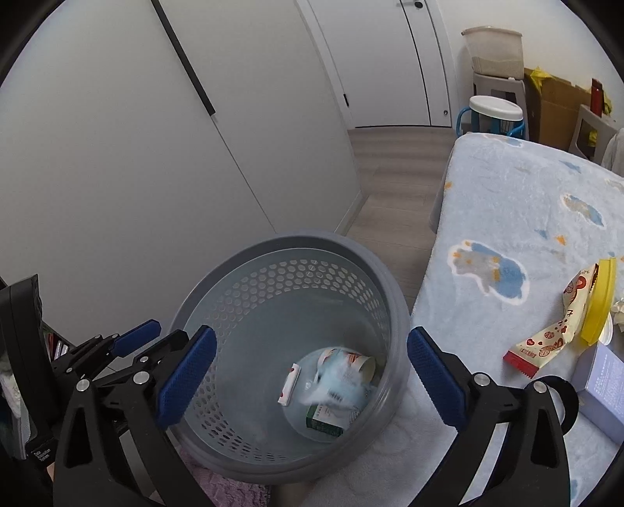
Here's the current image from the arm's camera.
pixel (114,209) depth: 0.294 meters
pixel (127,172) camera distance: 0.297 meters
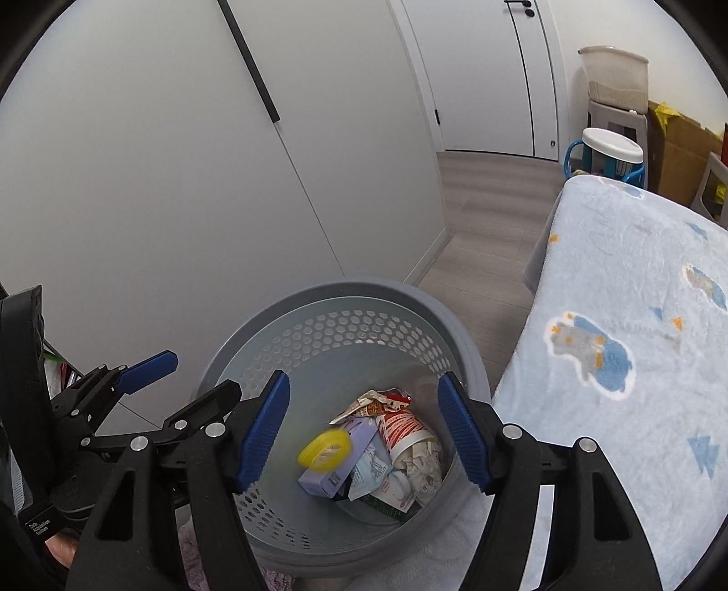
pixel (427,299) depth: 0.225 meters
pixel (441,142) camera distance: 1.638 meters
